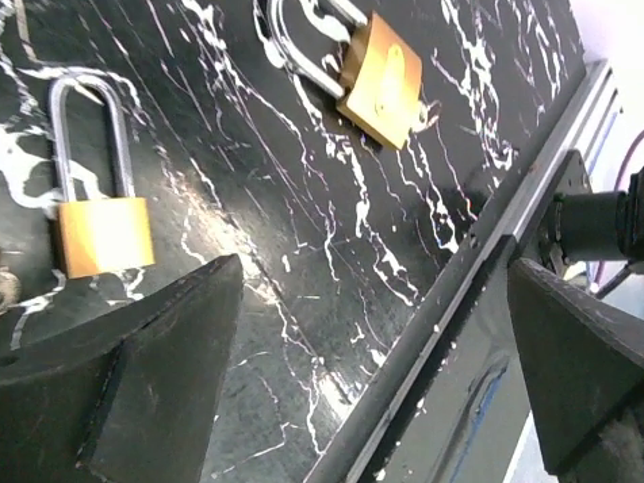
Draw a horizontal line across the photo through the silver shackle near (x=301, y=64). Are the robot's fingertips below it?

yes

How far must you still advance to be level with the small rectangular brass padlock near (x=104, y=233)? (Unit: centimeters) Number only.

3

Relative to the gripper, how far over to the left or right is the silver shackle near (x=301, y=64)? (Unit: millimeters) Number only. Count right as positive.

-39

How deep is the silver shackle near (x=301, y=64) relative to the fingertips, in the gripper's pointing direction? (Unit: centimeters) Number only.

15

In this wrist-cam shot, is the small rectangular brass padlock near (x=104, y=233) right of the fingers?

no

